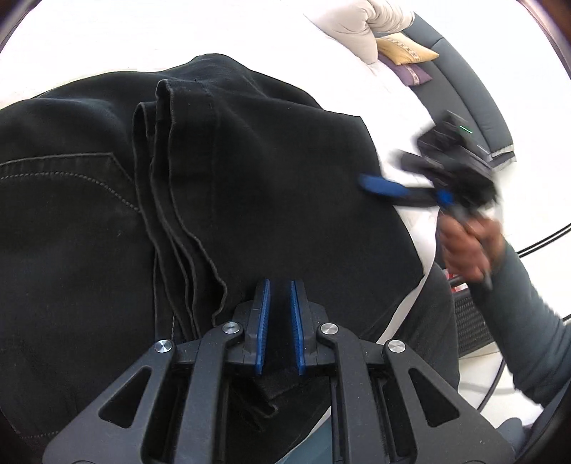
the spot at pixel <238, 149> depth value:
11.8 centimeters
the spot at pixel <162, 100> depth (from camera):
9.0 centimeters
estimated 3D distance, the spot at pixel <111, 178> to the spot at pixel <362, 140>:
22.9 centimeters
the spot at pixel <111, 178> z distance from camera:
9.3 centimeters
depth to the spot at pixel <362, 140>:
21.3 centimeters
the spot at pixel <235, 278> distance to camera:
10.6 centimeters
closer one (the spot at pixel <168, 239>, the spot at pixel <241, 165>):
The spot at pixel <168, 239>
